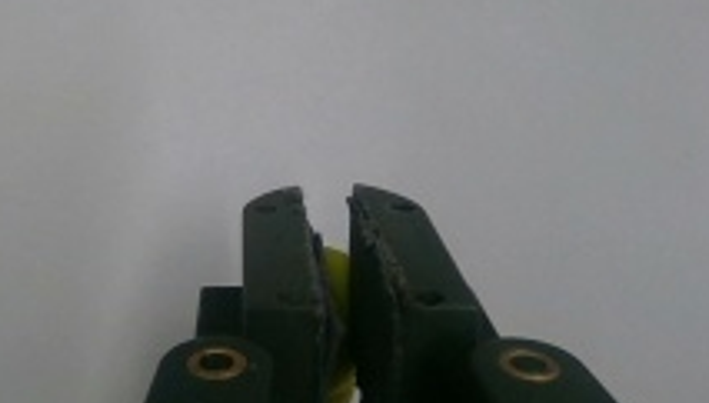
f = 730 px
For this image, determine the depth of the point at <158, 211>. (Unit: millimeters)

~132 millimetres

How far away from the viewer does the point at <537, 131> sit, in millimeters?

~154 millimetres

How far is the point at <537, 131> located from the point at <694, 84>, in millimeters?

~40 millimetres

